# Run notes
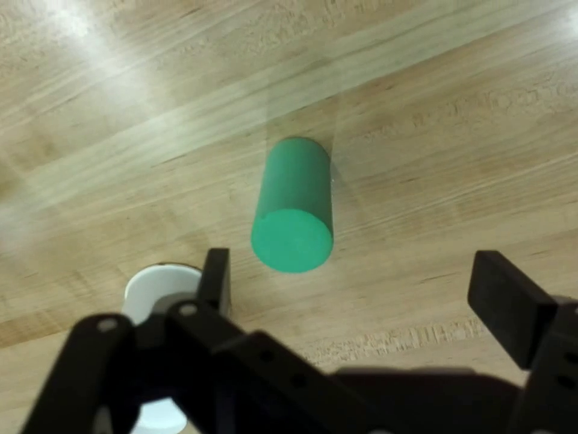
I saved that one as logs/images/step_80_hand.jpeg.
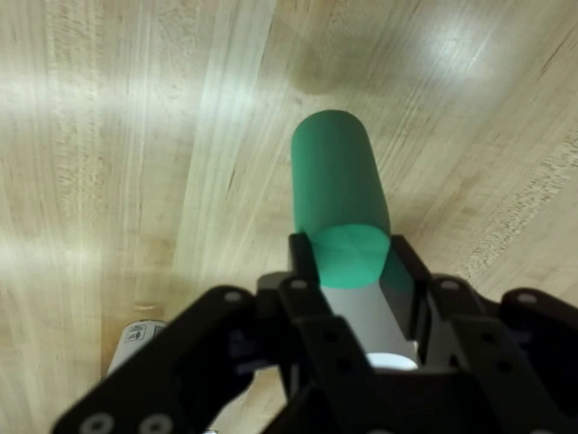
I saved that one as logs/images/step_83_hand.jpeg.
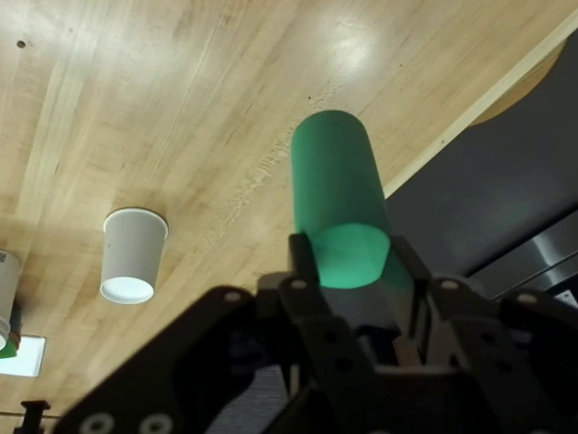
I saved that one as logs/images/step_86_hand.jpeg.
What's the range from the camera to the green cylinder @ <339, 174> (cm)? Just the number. 17.6
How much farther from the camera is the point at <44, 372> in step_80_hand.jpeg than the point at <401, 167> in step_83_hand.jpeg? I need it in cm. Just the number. 11.6
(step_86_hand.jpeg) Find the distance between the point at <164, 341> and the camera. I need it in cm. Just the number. 9.8
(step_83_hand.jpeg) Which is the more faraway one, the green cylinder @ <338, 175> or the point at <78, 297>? point at <78, 297>
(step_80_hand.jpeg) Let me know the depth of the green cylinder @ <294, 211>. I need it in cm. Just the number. 19.0
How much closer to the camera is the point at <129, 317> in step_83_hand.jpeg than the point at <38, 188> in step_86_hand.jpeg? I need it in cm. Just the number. 8.4
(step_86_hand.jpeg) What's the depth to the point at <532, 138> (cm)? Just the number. 181.4
